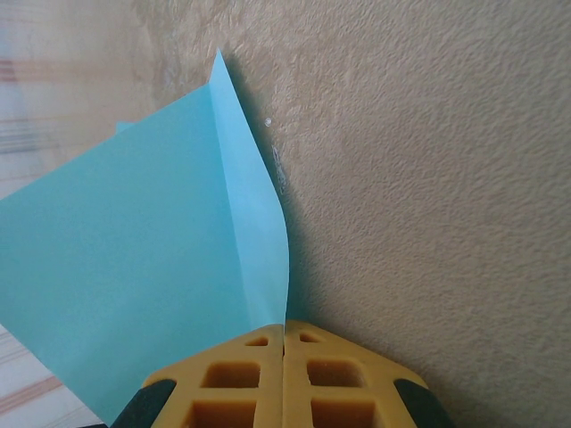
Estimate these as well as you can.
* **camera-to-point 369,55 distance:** 6 cm
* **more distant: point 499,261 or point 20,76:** Point 20,76
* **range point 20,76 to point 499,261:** 58 cm
